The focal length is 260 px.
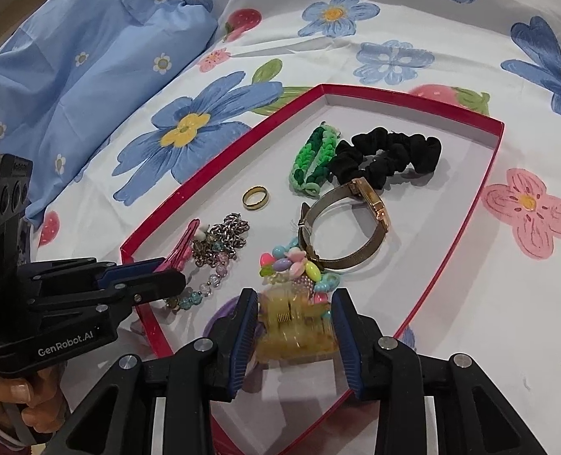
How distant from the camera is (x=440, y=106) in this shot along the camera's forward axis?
7.09 inches

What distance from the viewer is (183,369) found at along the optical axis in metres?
0.064

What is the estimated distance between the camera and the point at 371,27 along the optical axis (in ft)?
0.959

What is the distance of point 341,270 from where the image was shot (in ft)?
0.489

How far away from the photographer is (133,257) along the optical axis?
21.5 cm

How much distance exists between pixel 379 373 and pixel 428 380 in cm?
1.7

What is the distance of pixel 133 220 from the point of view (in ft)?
0.814

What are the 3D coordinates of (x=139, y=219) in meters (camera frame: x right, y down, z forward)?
(-0.150, -0.008, 0.245)

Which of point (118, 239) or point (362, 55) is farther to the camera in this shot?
point (362, 55)

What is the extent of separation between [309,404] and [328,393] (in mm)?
11

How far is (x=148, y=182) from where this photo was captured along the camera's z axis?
28.7 centimetres

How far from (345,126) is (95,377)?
29.7 centimetres

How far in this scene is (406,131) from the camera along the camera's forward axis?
206mm

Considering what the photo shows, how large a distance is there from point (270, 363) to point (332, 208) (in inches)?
4.44

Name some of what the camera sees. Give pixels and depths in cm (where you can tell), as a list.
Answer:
- blue pillow (89,46)
- red-rimmed tray (446,182): 15.9 cm

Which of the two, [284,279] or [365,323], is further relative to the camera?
[284,279]

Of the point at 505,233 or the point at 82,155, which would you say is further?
the point at 82,155

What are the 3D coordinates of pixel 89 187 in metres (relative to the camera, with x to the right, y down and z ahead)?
(-0.323, -0.067, 0.345)
